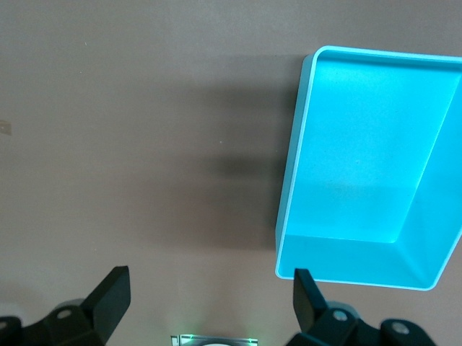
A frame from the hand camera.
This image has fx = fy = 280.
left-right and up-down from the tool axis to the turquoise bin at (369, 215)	right by 0.250 meters, down by 0.049 meters
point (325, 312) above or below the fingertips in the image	below
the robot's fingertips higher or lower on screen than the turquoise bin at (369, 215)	lower
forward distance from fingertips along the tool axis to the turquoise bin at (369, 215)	0.309 meters
